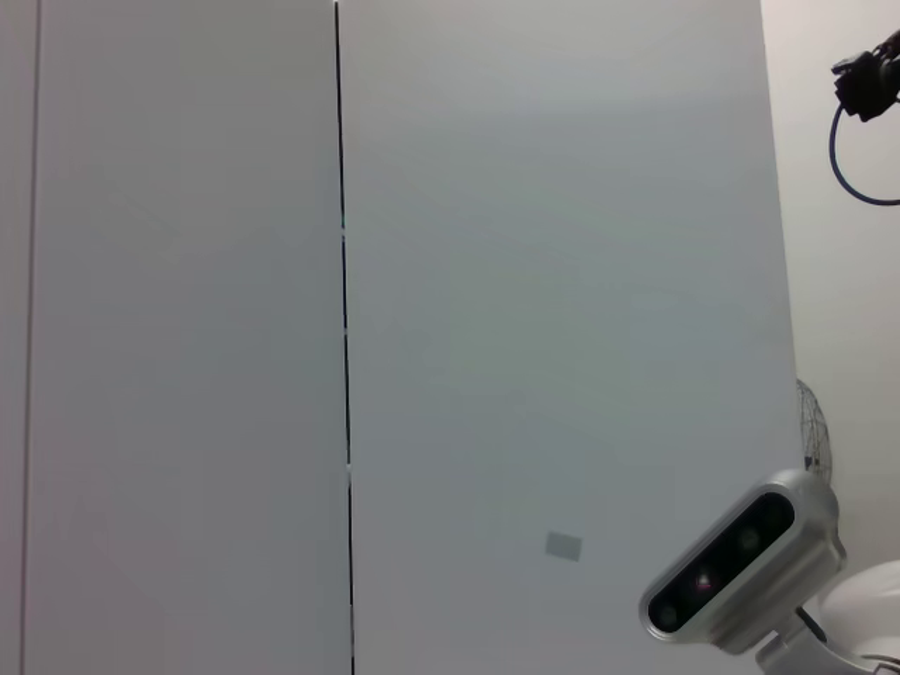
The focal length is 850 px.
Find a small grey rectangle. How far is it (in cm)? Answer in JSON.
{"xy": [564, 547], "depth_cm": 77.1}
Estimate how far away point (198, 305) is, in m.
0.613
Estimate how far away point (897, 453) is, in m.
2.225
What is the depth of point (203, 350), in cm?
61.4
